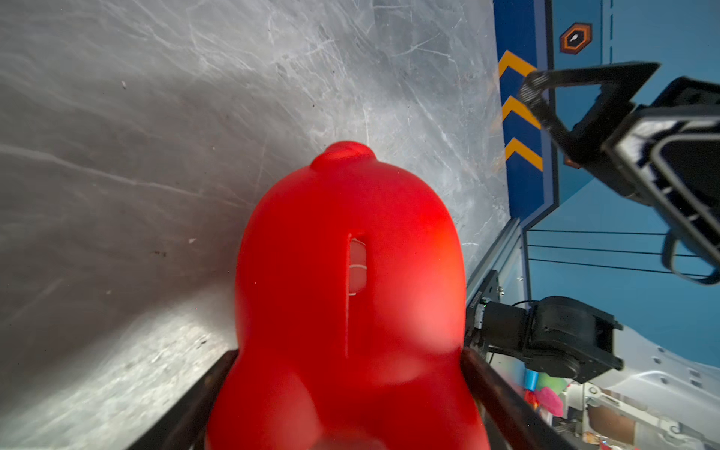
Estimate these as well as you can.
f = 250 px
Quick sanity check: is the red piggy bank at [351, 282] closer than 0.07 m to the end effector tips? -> Yes
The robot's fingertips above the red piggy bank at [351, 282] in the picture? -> No
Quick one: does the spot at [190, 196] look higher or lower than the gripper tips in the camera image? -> Higher
